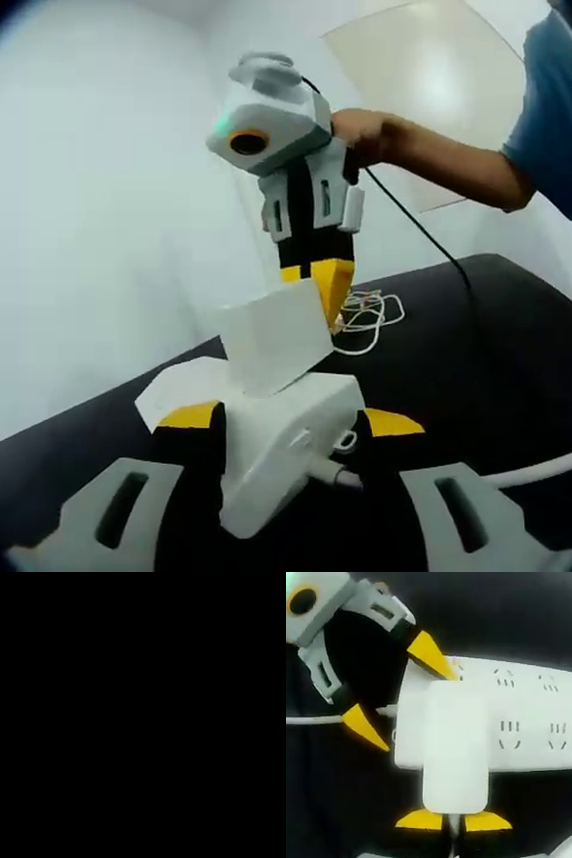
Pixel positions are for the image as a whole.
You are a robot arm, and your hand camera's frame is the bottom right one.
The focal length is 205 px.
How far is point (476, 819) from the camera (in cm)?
8.7
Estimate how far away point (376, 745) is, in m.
0.150
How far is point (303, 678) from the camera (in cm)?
17.9
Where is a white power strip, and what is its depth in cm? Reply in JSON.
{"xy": [549, 720], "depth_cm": 16.3}
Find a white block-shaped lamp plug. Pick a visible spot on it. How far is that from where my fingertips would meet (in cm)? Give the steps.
Where the fingertips would meet: pixel (471, 796), depth ≈ 12.8 cm
White block-shaped lamp plug: pixel (453, 740), depth ≈ 9.6 cm
Ahead = object depth - fingertip depth = 9.6 - 12.8 = -3.2 cm
Right of the fingertips ≈ -1.2 cm
Down from the fingertips ≈ -4.3 cm
Total distance = √(ahead² + right² + down²) = √((-3.2)² + (-1.2)² + (-4.3)²) = 5.5 cm
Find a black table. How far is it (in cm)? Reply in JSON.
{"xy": [529, 586], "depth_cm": 26.3}
